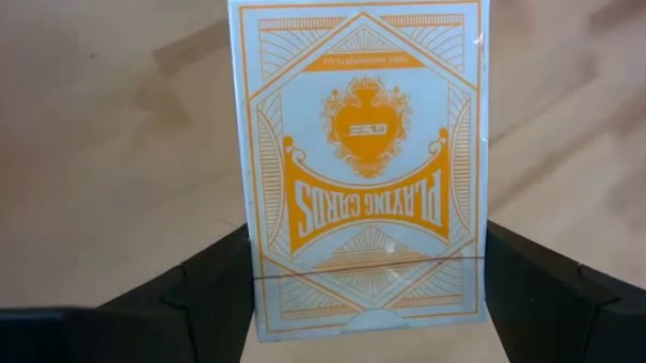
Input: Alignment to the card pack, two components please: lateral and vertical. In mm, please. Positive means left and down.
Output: [4, -28]
